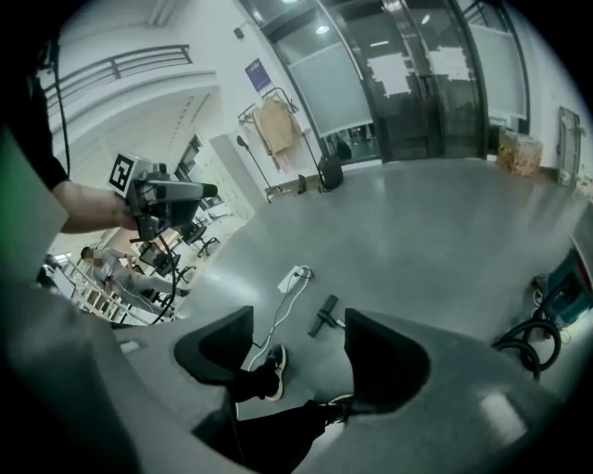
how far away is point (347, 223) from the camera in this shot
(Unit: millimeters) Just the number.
1201
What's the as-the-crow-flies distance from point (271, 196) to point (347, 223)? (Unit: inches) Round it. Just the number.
77
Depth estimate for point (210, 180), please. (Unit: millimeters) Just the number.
2577
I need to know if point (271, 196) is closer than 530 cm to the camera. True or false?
True
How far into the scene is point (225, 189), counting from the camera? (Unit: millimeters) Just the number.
2601
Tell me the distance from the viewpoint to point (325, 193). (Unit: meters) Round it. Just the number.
1.81
